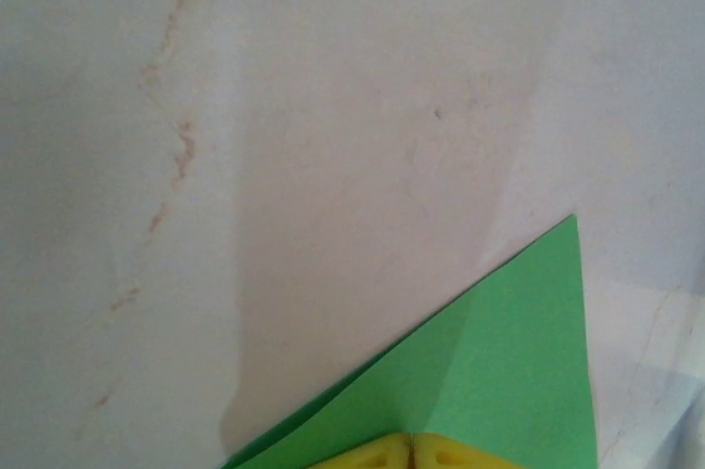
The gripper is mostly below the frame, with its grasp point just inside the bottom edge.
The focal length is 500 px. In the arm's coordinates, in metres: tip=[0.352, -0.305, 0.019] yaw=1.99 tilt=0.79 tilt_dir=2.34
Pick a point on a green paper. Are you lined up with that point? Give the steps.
Green paper: at (489, 375)
Where the gripper would land if it went straight down: (401, 453)
Offset right in the image: about 0.027 m
Offset up in the image: about 0.009 m
Image right, in the arm's axes = (cos(yaw), sin(yaw)) = (cos(1.99), sin(1.99)) = (-0.407, 0.913)
Image up, in the arm's axes = (-sin(yaw), cos(yaw)) = (-0.913, -0.407)
Move = offset right * image right + offset up * image up = 0.027 * (-0.407, 0.913) + 0.009 * (-0.913, -0.407) = (-0.019, 0.021) m
Goal = tip + move = (0.352, -0.305) + (-0.019, 0.021) = (0.333, -0.284) m
Length of the move = sqrt((-0.019)^2 + 0.021^2) = 0.028 m
Lined up (within 0.02 m)? 0.028 >= 0.02, so no
